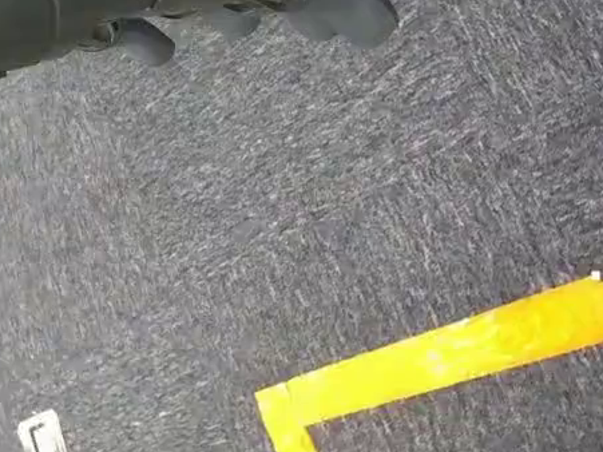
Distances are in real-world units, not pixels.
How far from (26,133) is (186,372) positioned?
1.546ft

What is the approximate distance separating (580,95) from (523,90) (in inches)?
1.86

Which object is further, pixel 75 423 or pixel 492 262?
pixel 75 423

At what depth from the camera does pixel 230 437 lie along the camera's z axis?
0.707 meters

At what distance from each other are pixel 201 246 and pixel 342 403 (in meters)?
0.253

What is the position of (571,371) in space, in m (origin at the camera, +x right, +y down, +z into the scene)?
(0.234, 0.127, 0.518)

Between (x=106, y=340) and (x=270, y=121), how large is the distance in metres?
0.412

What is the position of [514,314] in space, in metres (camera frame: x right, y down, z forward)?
(0.192, 0.081, 0.537)

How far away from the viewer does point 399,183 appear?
1.917 feet

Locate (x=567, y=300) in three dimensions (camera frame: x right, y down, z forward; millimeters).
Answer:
(231, 65, 520)

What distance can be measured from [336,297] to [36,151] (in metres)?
0.553

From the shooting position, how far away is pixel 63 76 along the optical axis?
828 millimetres

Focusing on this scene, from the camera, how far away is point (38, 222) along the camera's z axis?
0.878m

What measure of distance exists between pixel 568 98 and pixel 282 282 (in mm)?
338

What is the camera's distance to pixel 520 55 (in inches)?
21.29

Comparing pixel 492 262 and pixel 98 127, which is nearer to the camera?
pixel 492 262

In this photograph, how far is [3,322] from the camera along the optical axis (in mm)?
937

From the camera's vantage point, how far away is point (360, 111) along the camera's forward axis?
602 mm

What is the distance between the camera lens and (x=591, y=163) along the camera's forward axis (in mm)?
516

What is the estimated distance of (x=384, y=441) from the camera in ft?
1.970
